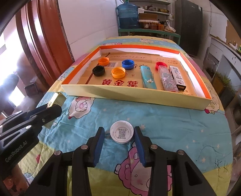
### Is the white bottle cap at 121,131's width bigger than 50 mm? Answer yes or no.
No

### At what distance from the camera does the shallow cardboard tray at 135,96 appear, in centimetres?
Approx. 14.4 cm

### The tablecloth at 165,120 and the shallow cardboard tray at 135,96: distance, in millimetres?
Approx. 62 mm

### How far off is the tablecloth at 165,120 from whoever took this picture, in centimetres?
Approx. 12.8 cm

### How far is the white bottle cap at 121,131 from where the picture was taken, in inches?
Approx. 4.8 in

